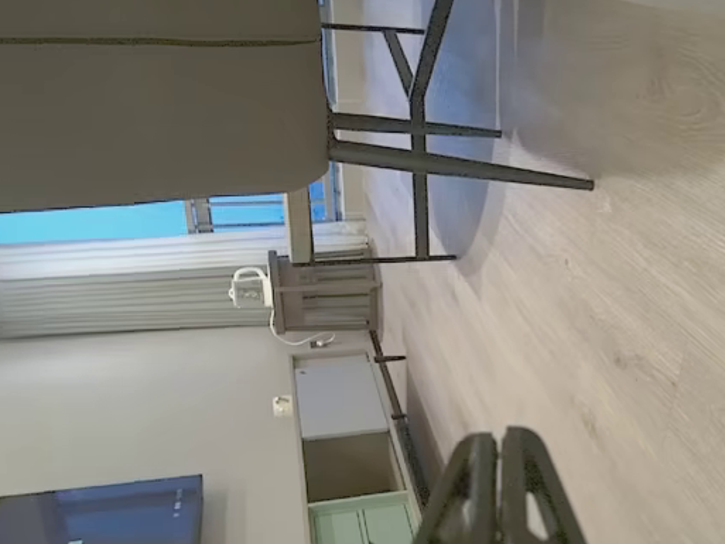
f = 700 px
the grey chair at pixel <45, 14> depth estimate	0.9 meters
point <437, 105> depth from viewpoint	2.1 meters
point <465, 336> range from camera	2.0 meters
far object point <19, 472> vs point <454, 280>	point <19, 472>
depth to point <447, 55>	2.0 meters
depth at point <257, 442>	3.2 meters
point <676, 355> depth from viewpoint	0.8 meters
